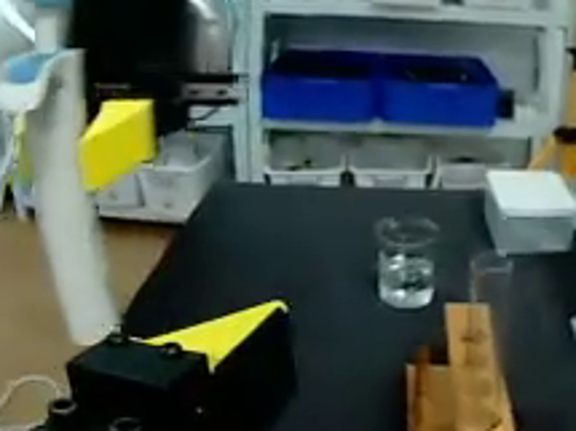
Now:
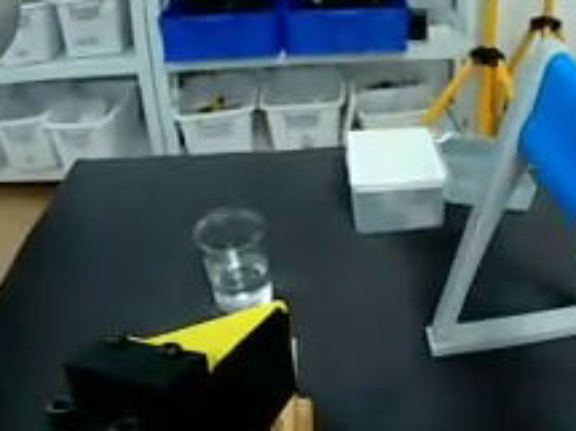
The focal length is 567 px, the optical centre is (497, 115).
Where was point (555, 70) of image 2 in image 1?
out of view
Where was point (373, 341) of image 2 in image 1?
[524, 329]
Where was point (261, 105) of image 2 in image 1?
[350, 168]
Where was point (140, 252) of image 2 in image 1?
[298, 255]
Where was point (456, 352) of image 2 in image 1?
out of view
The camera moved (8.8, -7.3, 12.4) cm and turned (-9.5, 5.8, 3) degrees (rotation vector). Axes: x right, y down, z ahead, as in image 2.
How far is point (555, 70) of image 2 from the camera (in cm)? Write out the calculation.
Same point in image 1: out of view, so can't triangulate
Depth ≈ 35.6 cm
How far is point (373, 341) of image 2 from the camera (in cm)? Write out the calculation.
Same point in image 1: (524, 329)
Lens distortion: too large to triangulate
Depth ≈ 46.1 cm
